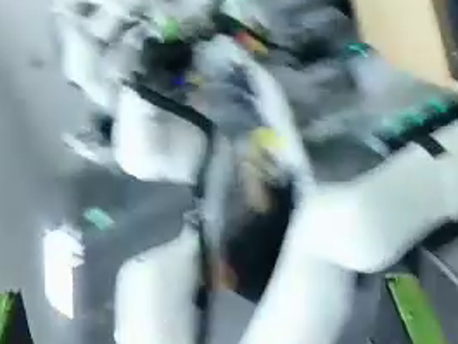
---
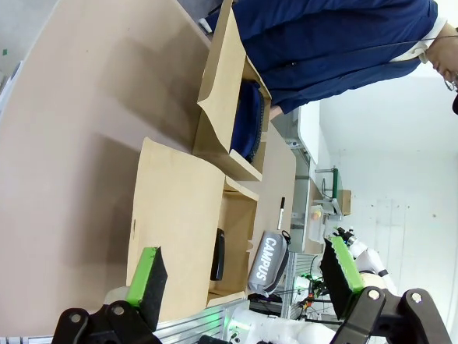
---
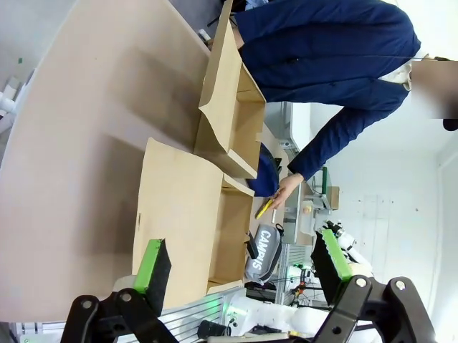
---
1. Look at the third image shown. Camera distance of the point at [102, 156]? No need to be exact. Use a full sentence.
Measured from the camera, the point at [102, 156] is 0.4 m away.
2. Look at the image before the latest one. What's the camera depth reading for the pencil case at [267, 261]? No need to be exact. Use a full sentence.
From the look of it, the pencil case at [267, 261] is 0.9 m from the camera.
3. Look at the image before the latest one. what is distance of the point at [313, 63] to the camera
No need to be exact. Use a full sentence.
The point at [313, 63] has a depth from the camera of 0.7 m.
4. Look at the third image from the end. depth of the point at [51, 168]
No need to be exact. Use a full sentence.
The point at [51, 168] lies at roughly 6.1 m from the camera.
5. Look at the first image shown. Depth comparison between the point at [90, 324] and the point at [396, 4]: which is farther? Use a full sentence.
Comparing the point at [90, 324] with the point at [396, 4], the object at greater depth is the point at [90, 324].
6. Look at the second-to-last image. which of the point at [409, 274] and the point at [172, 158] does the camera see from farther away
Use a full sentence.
For the point at [409, 274] versus the point at [172, 158], the deeper object is the point at [409, 274].
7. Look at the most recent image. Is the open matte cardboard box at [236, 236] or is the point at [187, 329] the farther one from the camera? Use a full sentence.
Of the open matte cardboard box at [236, 236] and the point at [187, 329], the one farther from the camera is the point at [187, 329].
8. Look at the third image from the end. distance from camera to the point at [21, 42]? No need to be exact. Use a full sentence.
In camera coordinates, the point at [21, 42] has a depth of 5.6 m.
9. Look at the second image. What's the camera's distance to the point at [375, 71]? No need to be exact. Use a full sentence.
From where the picture was taken, the point at [375, 71] is about 0.7 m away.
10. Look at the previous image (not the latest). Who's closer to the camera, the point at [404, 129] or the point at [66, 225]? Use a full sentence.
The nearer to the camera, of the point at [404, 129] and the point at [66, 225], is the point at [66, 225].
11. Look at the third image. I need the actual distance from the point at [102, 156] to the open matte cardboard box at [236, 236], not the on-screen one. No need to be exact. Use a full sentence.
The actual distance between the point at [102, 156] and the open matte cardboard box at [236, 236] is close to 0.4 m.
